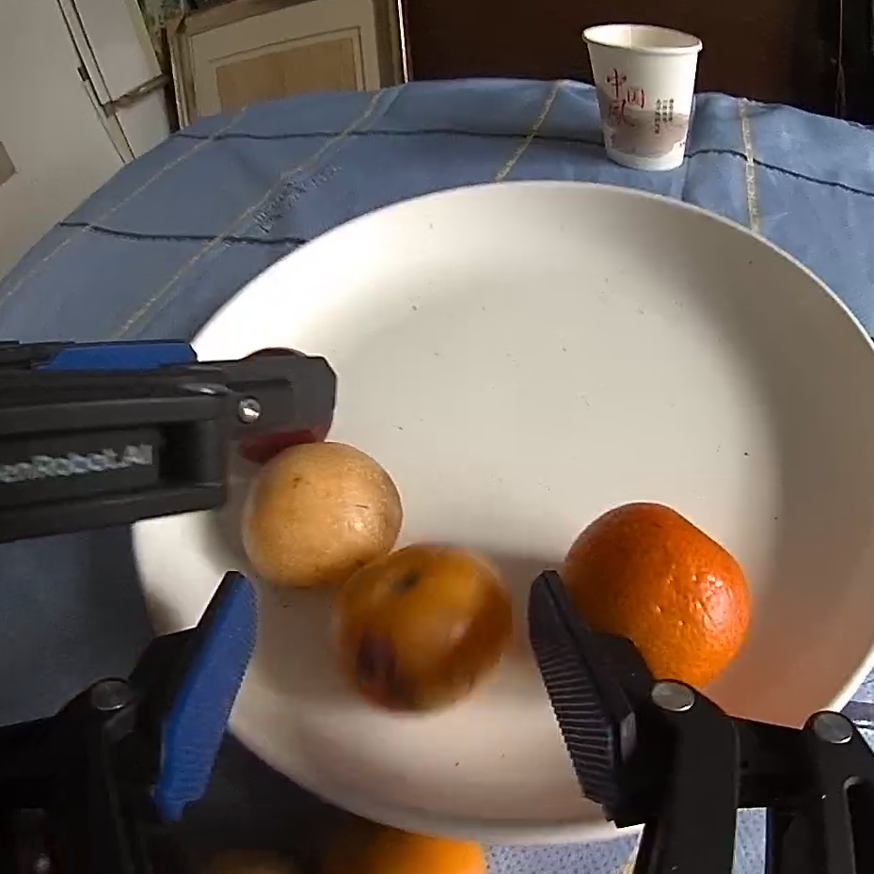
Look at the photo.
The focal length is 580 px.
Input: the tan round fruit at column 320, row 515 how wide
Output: 1.8 inches
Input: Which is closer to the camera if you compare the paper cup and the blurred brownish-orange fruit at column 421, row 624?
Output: the blurred brownish-orange fruit
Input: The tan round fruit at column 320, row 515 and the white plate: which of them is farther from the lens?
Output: the white plate
